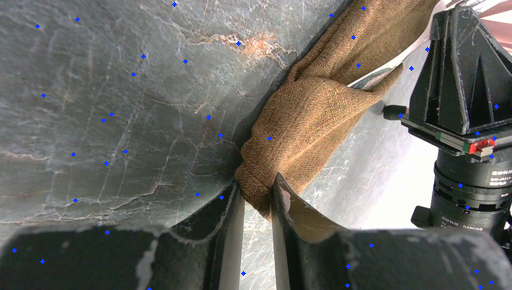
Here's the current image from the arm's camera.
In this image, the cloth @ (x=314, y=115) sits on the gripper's right.
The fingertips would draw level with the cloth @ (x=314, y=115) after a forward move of 1.6 cm.
